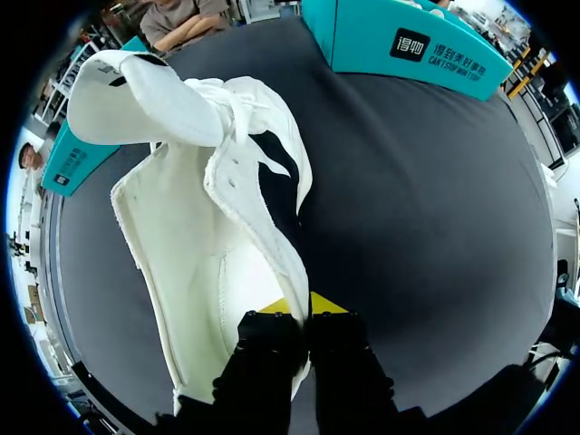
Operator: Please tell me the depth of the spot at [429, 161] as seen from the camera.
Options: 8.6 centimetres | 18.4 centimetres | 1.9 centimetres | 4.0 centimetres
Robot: 18.4 centimetres
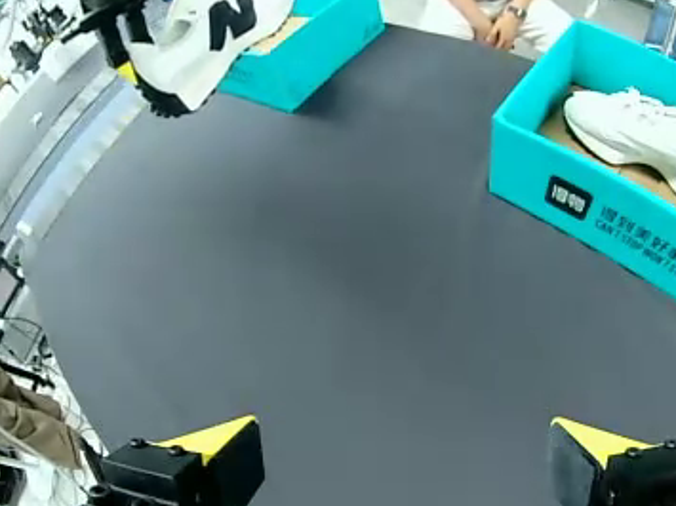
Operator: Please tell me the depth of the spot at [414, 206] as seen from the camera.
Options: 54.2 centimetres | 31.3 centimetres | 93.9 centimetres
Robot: 54.2 centimetres
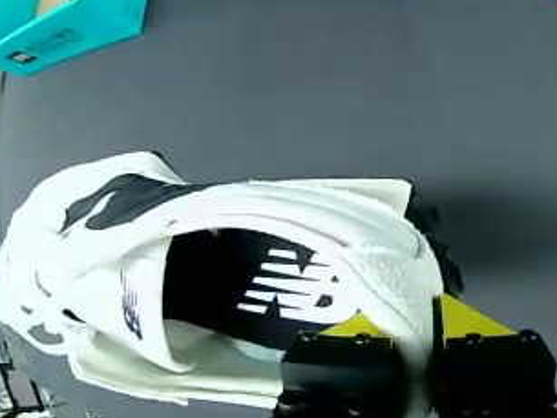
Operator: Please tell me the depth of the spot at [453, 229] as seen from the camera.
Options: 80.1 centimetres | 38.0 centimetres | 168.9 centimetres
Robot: 38.0 centimetres
